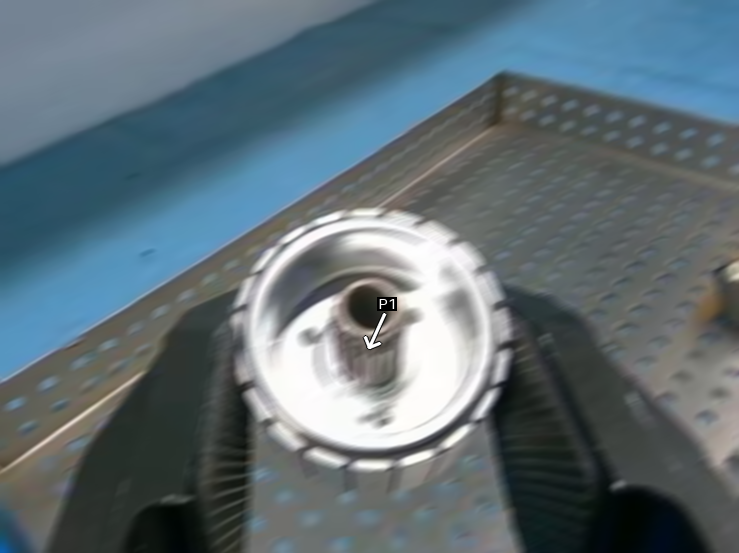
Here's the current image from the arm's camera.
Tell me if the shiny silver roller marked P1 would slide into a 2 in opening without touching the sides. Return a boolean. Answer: true
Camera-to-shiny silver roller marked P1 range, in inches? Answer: 3.2 in
